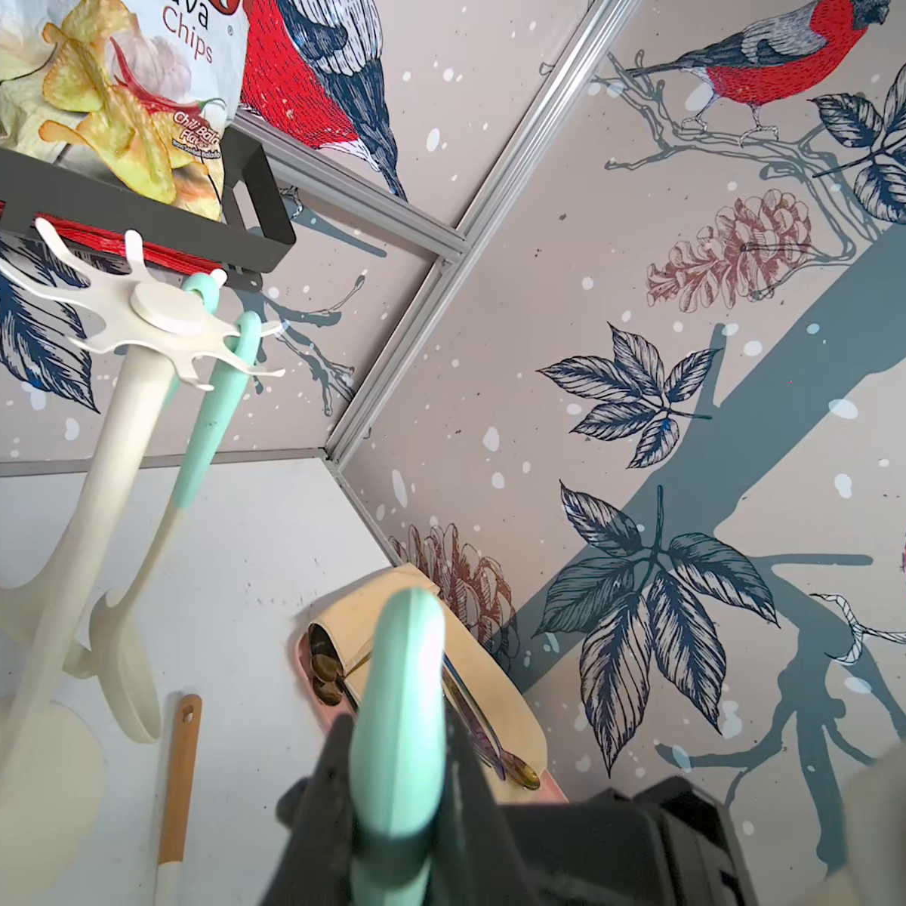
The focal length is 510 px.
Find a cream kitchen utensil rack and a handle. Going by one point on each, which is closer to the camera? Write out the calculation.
Cream kitchen utensil rack: pixel (164, 309), depth ≈ 18.7 cm
Handle: pixel (398, 690), depth ≈ 6.9 cm
Comparison: 6.9 < 18.7
Answer: handle
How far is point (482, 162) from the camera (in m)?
0.745
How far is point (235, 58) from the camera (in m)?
0.384
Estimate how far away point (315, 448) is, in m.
0.978
